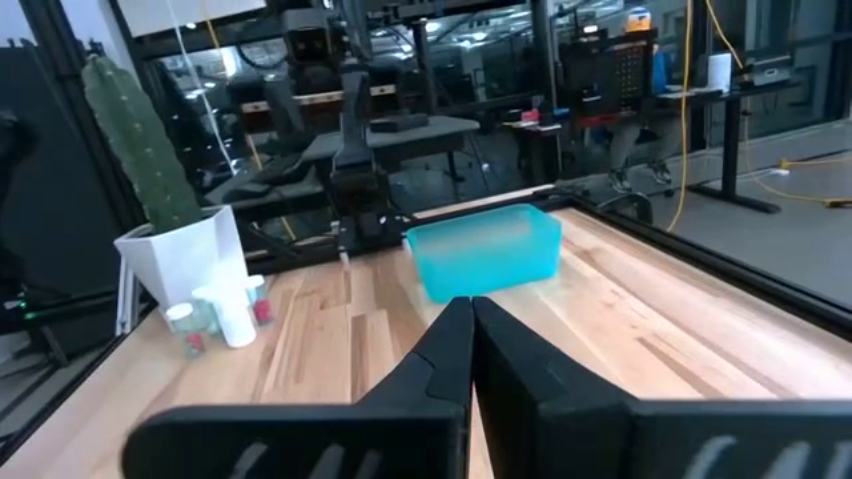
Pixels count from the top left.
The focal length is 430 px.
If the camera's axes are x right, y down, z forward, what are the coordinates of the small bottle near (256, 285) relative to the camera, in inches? (-8.6, 2.2, 20.7)
